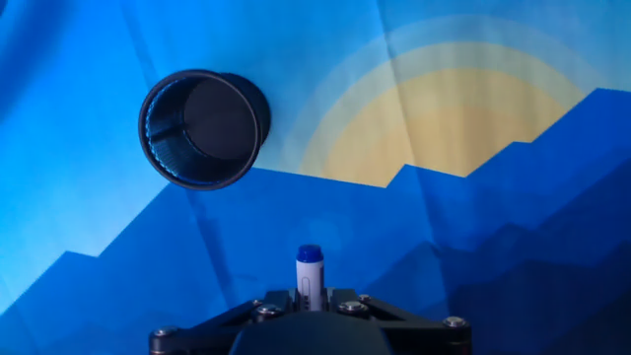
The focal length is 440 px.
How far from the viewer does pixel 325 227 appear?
1.453 feet

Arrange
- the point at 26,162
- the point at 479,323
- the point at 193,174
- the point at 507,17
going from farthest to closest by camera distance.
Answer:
1. the point at 479,323
2. the point at 26,162
3. the point at 507,17
4. the point at 193,174

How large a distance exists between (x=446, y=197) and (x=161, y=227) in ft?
0.93

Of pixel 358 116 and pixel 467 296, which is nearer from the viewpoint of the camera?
pixel 358 116

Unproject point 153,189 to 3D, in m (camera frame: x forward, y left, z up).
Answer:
(0.436, 0.161, -0.016)

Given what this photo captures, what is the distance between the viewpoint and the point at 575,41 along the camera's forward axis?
40.4 centimetres

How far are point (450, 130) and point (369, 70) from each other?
0.10m

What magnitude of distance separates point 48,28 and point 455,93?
1.223ft

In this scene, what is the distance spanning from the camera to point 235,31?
403mm

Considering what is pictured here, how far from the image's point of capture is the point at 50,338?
47.1 centimetres

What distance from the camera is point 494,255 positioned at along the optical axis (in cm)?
44.8

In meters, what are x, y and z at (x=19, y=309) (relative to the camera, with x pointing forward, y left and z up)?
(0.464, 0.312, -0.141)

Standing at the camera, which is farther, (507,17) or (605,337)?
(605,337)

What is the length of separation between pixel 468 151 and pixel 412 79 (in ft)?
0.29

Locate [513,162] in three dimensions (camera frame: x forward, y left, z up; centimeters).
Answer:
(42.8, -18.6, 1.1)

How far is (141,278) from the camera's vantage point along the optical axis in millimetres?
455

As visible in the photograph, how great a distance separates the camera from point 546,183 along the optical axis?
0.43 m

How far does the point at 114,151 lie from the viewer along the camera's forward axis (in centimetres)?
42.8

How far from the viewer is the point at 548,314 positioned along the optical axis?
46.1 cm

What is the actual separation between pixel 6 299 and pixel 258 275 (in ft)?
0.87

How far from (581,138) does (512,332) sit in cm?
20.8

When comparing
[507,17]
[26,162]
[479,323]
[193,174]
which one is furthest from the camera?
[479,323]
